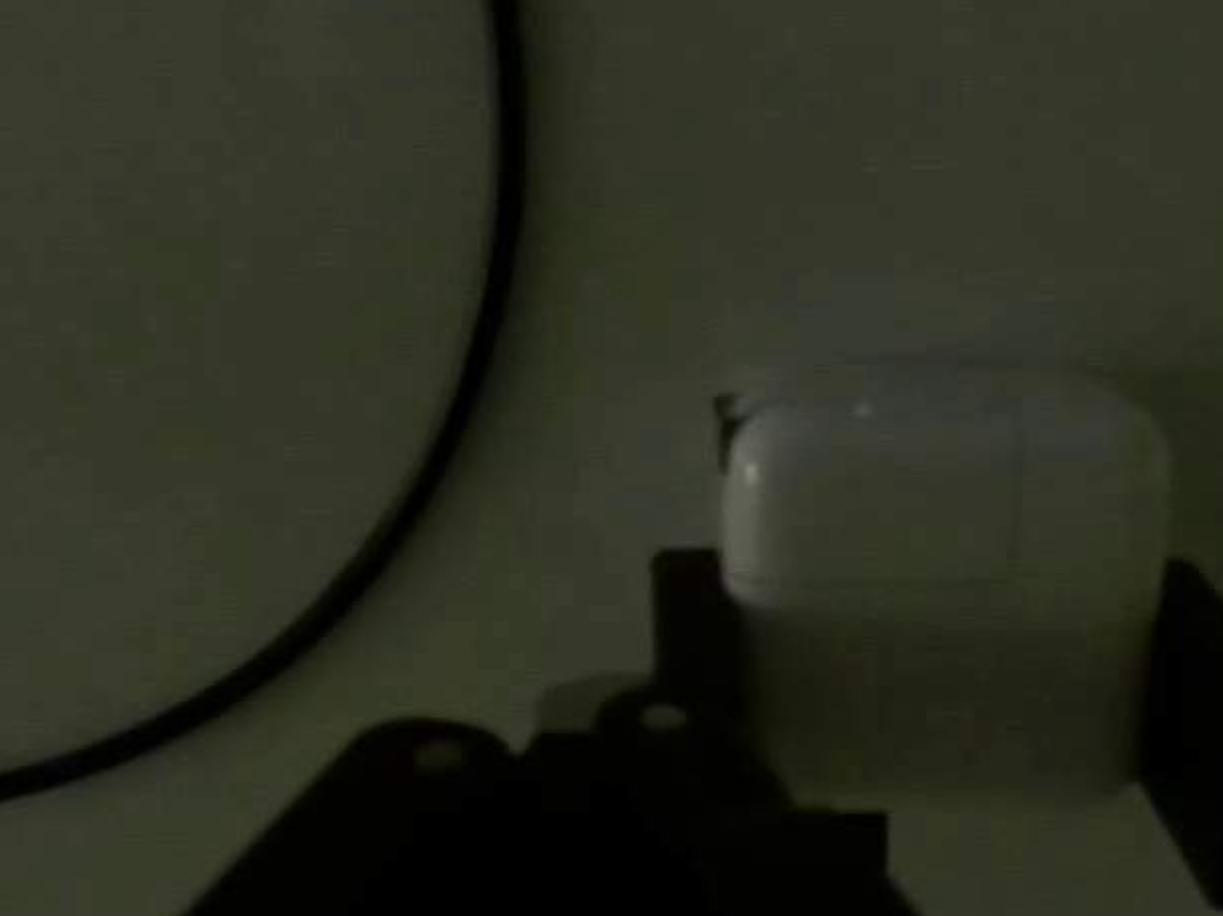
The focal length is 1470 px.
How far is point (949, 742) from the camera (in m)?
0.155
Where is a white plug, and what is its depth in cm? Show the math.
Position in the image: (941, 490)
Edge pixels: (726, 584), (1157, 584)
Size in pixels = 1157 − 726 = 431 px
Real size ≈ 4.4 cm
Distance = focal length × real size / size in pixels = 1470 × 4.4 / 431 = 15.0 cm
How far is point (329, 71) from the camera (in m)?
0.163
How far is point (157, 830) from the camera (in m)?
0.202
